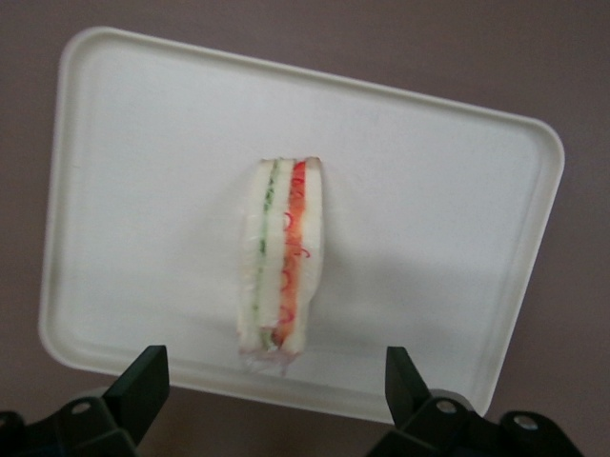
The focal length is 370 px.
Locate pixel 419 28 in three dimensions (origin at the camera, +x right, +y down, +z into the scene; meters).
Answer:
(0.082, -0.151, 0.269)

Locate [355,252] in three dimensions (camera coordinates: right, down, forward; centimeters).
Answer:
(3.8, 1.5, 29.6)

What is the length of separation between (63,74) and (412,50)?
258 millimetres

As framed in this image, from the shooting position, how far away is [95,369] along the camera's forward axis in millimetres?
307

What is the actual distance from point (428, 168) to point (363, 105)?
0.228 ft

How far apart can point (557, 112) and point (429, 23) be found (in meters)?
0.119

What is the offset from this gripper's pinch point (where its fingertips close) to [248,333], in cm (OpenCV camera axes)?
(-2.2, 0.6, 5.1)

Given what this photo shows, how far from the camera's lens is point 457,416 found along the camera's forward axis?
0.325 feet

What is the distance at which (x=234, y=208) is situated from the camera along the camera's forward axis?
0.290m

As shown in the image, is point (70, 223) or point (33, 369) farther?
point (33, 369)

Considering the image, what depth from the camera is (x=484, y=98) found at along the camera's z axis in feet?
0.910

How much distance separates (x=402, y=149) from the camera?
283mm

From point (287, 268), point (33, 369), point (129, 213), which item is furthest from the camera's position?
point (33, 369)

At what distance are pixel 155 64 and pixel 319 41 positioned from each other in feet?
0.401

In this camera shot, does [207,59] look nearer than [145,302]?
Yes

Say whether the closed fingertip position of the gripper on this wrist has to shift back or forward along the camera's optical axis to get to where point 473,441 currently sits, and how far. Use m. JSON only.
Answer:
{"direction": "back", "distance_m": 0.066}

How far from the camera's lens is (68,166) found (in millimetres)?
282

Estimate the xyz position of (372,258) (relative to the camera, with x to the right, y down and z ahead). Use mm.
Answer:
(52, 20, 297)

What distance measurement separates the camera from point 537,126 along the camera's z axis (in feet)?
0.913

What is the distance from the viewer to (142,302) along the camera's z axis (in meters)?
0.302

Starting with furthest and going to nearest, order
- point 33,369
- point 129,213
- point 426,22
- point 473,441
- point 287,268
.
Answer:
point 33,369 → point 129,213 → point 426,22 → point 287,268 → point 473,441

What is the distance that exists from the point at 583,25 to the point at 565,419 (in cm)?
32.1

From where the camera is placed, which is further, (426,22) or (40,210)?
(40,210)

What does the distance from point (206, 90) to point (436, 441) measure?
0.266 metres

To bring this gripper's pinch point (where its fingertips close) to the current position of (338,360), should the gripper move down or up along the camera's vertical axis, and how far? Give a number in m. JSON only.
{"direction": "down", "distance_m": 0.055}

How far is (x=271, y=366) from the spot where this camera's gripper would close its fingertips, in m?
0.163

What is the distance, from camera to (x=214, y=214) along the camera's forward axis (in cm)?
29.1
